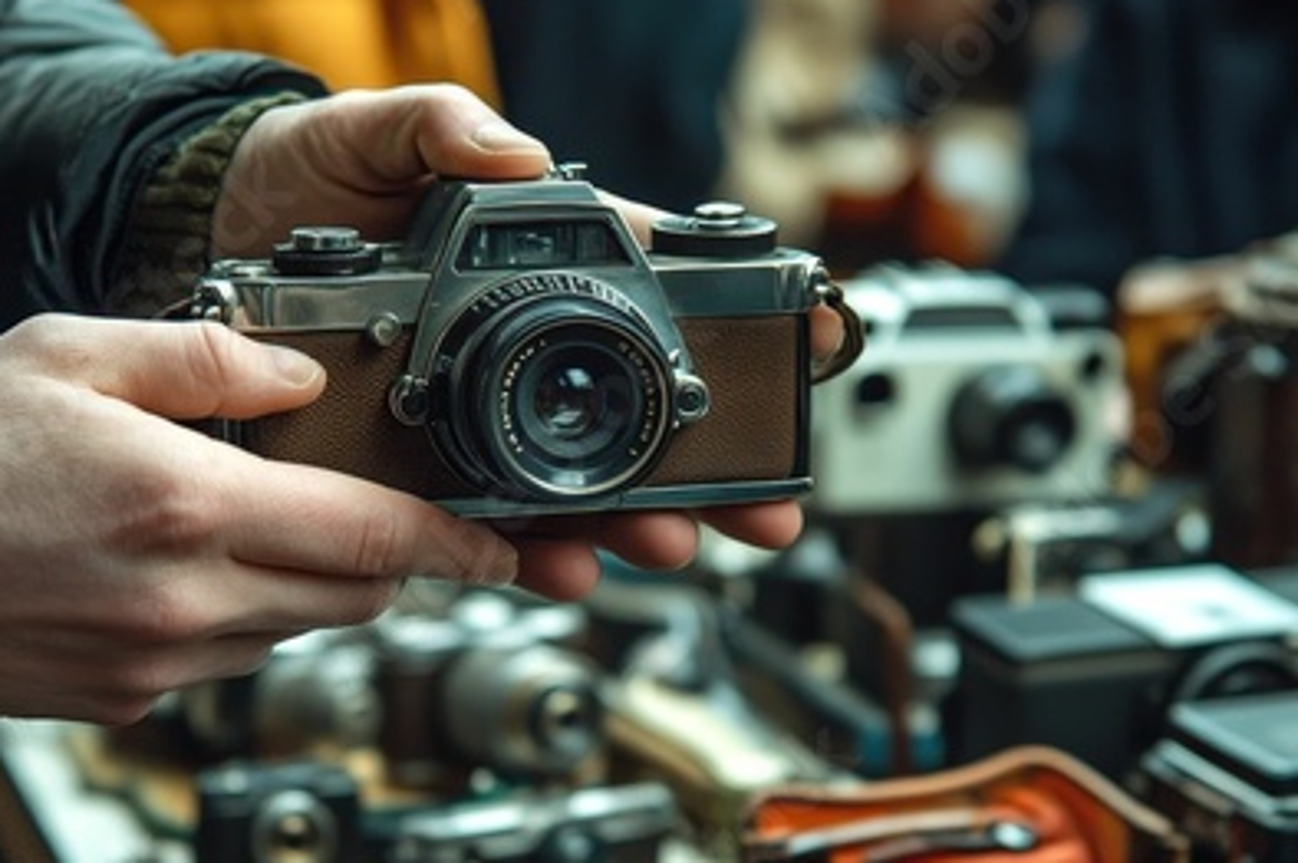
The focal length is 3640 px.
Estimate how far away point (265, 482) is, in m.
0.75
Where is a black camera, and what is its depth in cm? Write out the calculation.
Pixel: (541, 354)
Edge pixels: (192, 314), (851, 347)
Span in the image = sqrt((851 - 192)**2 + (347 - 314)**2) = 660 px
True span ~ 14.3 cm
Distance from the camera = focal length * true span / span in the image = 3640 * 14.3 / 660 = 78.9 cm
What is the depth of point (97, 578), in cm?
73.2
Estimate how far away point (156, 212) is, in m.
0.89
